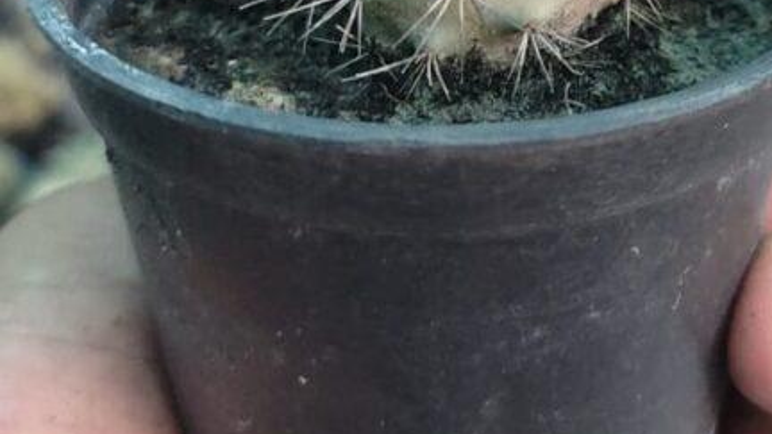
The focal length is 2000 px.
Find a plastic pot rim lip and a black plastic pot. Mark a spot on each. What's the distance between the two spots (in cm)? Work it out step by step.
Plastic pot rim lip: at (429, 129), depth ≈ 15.9 cm
Black plastic pot: at (440, 281), depth ≈ 16.7 cm
Gap across the image ≈ 1.4 cm
Depth gap = 16.7 - 15.9 = 0.8 cm
Total distance = √(gap across the image² + depth gap²) = √(1.4² + 0.8²) = 1.6 cm
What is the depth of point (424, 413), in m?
0.176
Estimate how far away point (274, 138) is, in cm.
15.8
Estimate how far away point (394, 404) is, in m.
0.176
